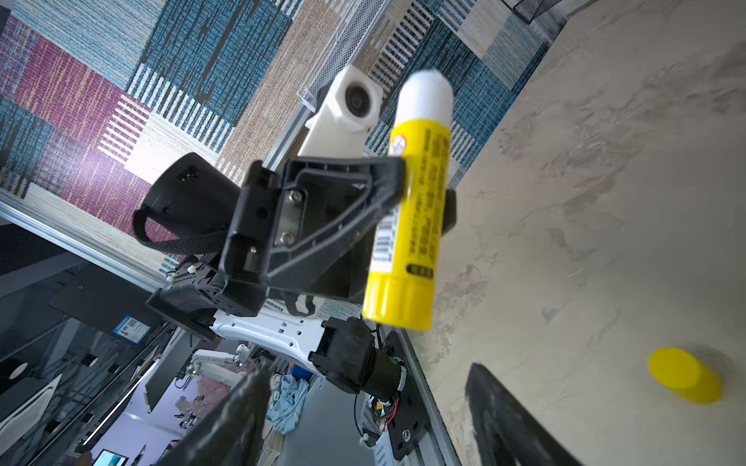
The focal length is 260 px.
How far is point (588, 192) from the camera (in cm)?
31.5
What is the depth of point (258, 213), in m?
0.143
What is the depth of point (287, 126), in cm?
59.3
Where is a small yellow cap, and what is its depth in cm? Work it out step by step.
Pixel: (397, 303)
Edges: (365, 297), (432, 305)
Size in the image = √((432 − 365)² + (305 − 297)²) = 67 px
Actual size ≈ 2.3 cm
Distance from the camera = focal length × actual size / size in the image = 260 × 2.3 / 67 = 8.9 cm
